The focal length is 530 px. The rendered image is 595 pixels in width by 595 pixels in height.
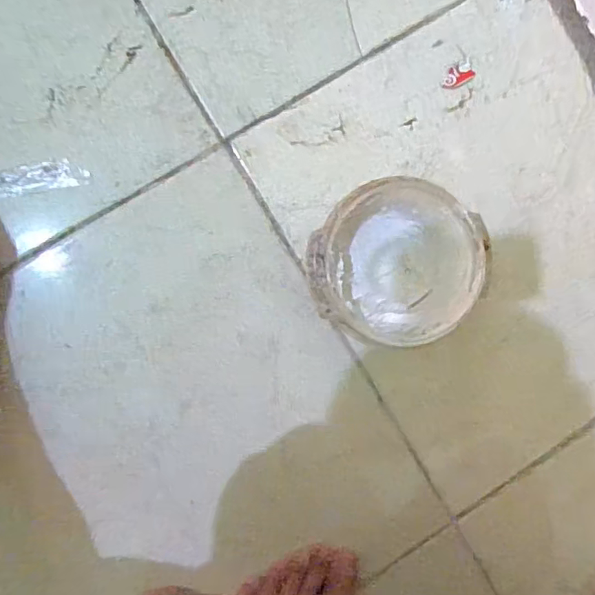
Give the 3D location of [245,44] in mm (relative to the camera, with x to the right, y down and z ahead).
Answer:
(-44, -212, 444)

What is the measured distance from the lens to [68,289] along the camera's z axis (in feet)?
1.427

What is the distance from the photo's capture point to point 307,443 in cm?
47.7

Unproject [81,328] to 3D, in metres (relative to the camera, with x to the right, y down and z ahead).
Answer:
(-0.179, 0.026, 0.440)

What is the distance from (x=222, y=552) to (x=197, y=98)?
390 millimetres

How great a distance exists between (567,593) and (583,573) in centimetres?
2.5

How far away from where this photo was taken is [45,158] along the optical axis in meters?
0.435

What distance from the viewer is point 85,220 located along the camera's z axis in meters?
0.438

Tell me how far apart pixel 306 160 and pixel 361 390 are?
210 mm

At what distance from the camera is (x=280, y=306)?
0.467m

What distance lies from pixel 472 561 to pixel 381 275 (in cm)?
29.2

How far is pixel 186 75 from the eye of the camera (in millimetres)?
442

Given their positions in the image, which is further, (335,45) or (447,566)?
(447,566)

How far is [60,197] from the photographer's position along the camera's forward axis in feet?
1.418

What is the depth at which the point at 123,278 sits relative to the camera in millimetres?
450

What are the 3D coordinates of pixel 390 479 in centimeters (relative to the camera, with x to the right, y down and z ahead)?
(8.6, 16.9, 49.2)

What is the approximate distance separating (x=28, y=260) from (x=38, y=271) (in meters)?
0.012

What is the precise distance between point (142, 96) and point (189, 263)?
142 millimetres

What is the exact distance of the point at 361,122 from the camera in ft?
1.508

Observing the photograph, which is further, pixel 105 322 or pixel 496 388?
pixel 496 388
